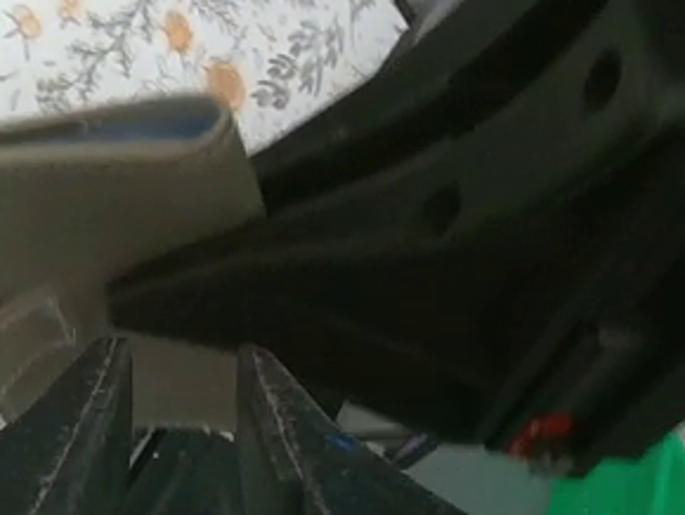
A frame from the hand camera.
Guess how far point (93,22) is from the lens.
Its depth is about 424 millimetres.
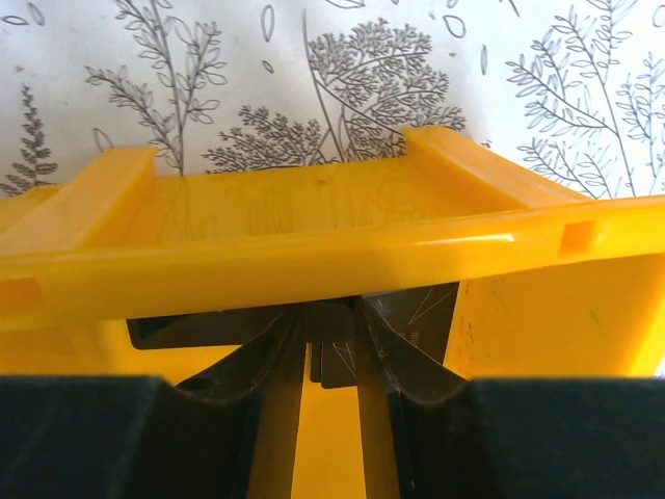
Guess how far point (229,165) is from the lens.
Its depth is about 130 millimetres.
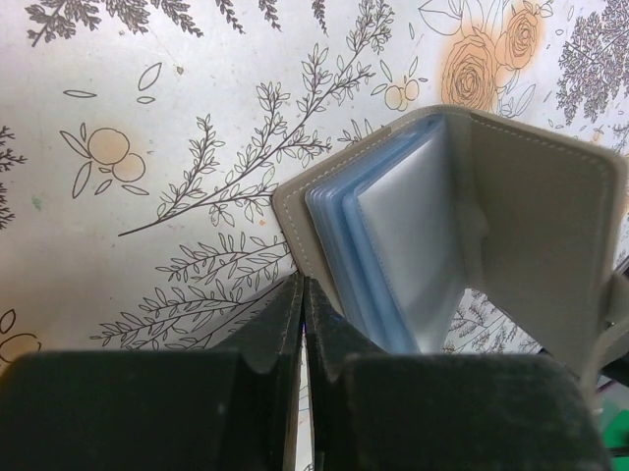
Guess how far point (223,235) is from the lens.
Its depth is about 130 millimetres.
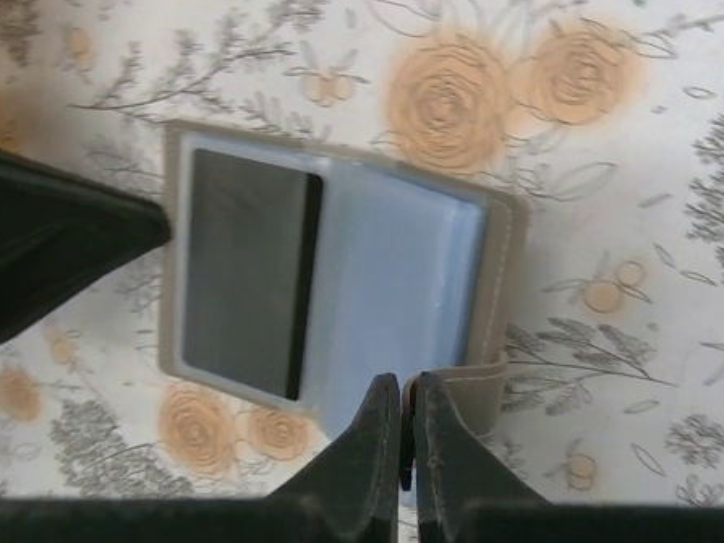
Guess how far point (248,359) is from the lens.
Its depth is about 246 millimetres.
